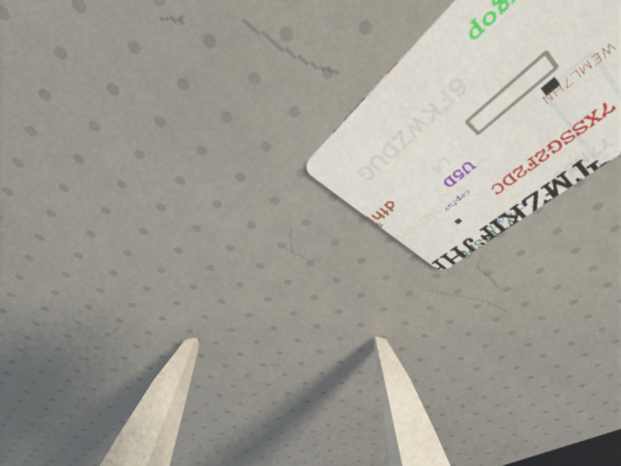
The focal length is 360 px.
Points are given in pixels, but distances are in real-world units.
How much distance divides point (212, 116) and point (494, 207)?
0.073m

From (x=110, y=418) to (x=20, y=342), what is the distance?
2.46 inches

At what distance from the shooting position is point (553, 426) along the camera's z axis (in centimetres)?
17.2

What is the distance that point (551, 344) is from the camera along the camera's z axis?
131 millimetres

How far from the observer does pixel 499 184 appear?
0.089 meters

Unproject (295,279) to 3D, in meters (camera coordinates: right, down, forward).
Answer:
(-0.005, 0.014, 0.112)

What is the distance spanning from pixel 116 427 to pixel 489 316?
179mm

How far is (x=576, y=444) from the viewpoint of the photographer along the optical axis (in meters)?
0.446

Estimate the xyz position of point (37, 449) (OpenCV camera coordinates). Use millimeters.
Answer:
(-148, 117, 196)

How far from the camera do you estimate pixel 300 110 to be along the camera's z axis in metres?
0.079

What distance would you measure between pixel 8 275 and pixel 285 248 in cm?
8.8

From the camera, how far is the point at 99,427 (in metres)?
0.178

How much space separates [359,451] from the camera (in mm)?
193

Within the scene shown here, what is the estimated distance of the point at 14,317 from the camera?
125mm
